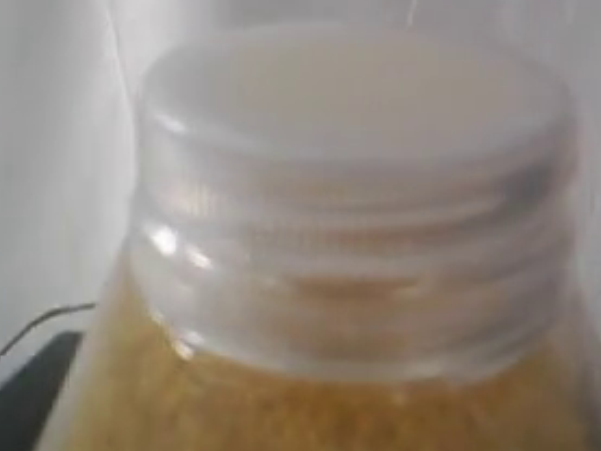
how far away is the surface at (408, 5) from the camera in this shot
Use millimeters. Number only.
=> 599
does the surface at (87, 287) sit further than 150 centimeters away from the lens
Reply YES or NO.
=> NO
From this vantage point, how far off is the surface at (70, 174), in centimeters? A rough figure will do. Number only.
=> 71
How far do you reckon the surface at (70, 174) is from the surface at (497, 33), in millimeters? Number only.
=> 298
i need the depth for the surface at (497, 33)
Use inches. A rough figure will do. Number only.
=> 23
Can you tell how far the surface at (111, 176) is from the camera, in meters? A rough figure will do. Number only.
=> 0.70
